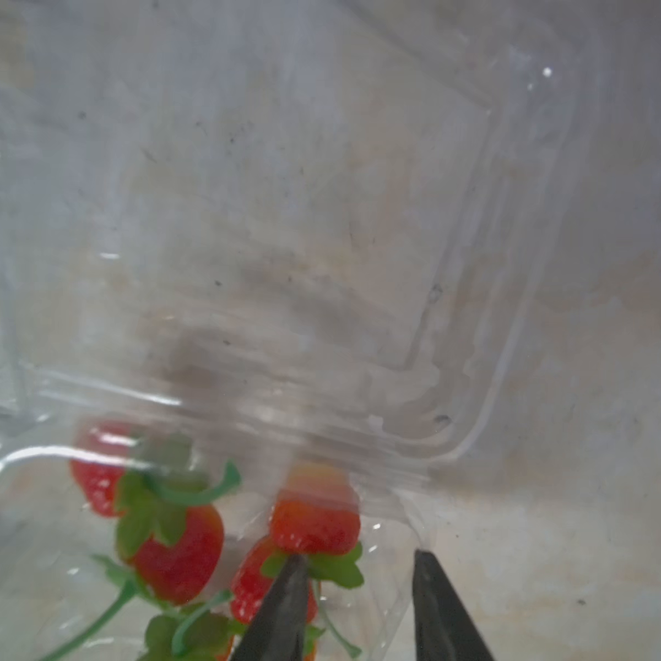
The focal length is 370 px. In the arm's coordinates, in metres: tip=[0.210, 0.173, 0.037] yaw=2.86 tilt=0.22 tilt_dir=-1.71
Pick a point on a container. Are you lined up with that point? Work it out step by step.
Container: pixel (205, 221)
Going straight down, the gripper lands at: (365, 528)
Offset right in the image ≈ -0.043 m
Offset up in the image ≈ 0.077 m
Image right, in the arm's axes = (cos(yaw), sin(yaw)) = (cos(2.86), sin(2.86)) = (-0.961, 0.278)
Image up, in the arm's axes = (-sin(yaw), cos(yaw)) = (-0.278, -0.961)
Move = offset right · image right + offset up · image up = -0.043 · (-0.961, 0.278) + 0.077 · (-0.278, -0.961) = (0.020, -0.086) m
Target = tip + move = (0.210, 0.173) + (0.020, -0.086) = (0.230, 0.087) m
Length of the move = √(0.020² + (-0.086)²) = 0.088 m
Lined up (within 0.02 m)? 0.088 ≥ 0.02, so no
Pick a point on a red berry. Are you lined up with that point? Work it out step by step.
Red berry: pixel (175, 570)
Going straight down, the gripper lands at: (365, 528)
Offset right in the image ≈ -0.048 m
Offset up in the image ≈ -0.006 m
Image right, in the arm's axes = (cos(yaw), sin(yaw)) = (cos(2.86), sin(2.86)) = (-0.961, 0.278)
Image up, in the arm's axes = (-sin(yaw), cos(yaw)) = (-0.278, -0.961)
Move = offset right · image right + offset up · image up = -0.048 · (-0.961, 0.278) + (-0.006) · (-0.278, -0.961) = (0.048, -0.008) m
Target = tip + move = (0.210, 0.173) + (0.048, -0.008) = (0.258, 0.165) m
Length of the move = √(0.048² + (-0.008)²) = 0.049 m
Lined up (within 0.02 m)? 0.049 ≥ 0.02, so no
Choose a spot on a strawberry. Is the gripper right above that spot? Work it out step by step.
Strawberry: pixel (315, 521)
Going straight down, the gripper lands at: (365, 528)
Offset right in the image ≈ -0.013 m
Offset up in the image ≈ 0.003 m
Image right, in the arm's axes = (cos(yaw), sin(yaw)) = (cos(2.86), sin(2.86)) = (-0.961, 0.278)
Image up, in the arm's axes = (-sin(yaw), cos(yaw)) = (-0.278, -0.961)
Move = offset right · image right + offset up · image up = -0.013 · (-0.961, 0.278) + 0.003 · (-0.278, -0.961) = (0.012, -0.006) m
Target = tip + move = (0.210, 0.173) + (0.012, -0.006) = (0.222, 0.167) m
Length of the move = √(0.012² + (-0.006)²) = 0.013 m
Lined up (within 0.02 m)? 0.013 < 0.02, so yes
